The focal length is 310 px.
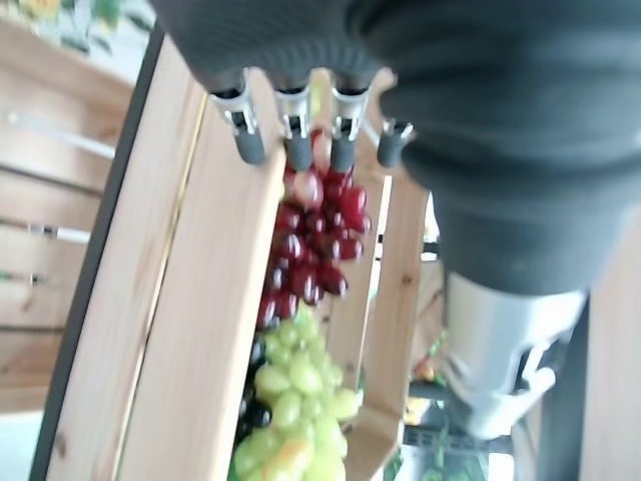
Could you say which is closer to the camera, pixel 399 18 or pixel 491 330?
pixel 399 18

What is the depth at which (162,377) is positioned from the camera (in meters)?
0.151

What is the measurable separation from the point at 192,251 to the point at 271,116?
0.250 feet

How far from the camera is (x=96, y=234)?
20.3 cm

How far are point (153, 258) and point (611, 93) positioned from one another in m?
0.186

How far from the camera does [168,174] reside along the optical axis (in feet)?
0.584

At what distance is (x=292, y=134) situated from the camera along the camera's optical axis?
0.143 metres

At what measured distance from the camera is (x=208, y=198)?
0.158 m

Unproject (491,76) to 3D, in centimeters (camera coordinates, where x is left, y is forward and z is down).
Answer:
(-2.4, 4.6, -2.6)

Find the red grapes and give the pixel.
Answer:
[309, 241]

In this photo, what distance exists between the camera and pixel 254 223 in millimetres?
139

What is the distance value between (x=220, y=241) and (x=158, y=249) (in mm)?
46

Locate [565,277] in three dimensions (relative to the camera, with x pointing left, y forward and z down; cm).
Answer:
(-5.2, 6.9, 0.4)

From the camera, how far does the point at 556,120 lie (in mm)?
46

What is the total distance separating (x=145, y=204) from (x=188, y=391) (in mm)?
110

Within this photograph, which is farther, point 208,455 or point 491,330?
point 208,455

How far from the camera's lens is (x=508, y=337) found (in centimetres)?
8.6
